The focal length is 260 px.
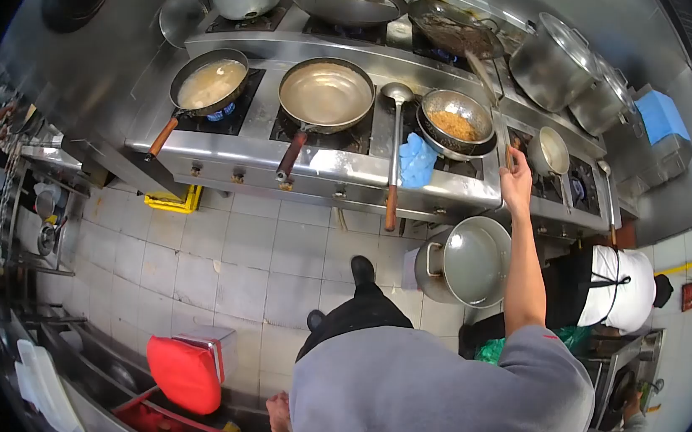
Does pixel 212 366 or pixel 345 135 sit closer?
pixel 345 135

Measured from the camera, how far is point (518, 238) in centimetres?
41.0

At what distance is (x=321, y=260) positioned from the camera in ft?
4.691

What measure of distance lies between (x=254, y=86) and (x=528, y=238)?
0.904 meters

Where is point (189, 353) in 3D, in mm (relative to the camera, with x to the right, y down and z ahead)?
(-626, 544, 774)

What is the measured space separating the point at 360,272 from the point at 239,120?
985 mm

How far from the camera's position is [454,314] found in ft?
4.576

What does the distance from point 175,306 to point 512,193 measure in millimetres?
1605

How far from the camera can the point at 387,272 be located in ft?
4.680

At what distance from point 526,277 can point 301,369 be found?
0.459 m

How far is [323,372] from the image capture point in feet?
1.204

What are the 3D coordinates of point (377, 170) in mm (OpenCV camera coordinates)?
(92, -134, 749)

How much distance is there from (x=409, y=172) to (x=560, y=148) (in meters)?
0.687

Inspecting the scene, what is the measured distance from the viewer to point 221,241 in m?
1.352

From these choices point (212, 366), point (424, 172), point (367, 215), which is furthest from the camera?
point (367, 215)

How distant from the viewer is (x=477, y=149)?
70.9 centimetres

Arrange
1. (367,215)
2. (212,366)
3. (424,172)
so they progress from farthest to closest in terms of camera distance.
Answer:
(367,215), (212,366), (424,172)

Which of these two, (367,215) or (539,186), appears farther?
(367,215)

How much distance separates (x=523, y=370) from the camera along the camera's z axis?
189 mm

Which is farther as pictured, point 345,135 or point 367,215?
point 367,215

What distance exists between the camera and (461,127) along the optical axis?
0.741m

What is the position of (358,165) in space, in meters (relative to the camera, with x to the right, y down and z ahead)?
(0.037, -0.146, 0.743)

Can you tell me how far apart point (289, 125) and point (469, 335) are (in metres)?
1.439
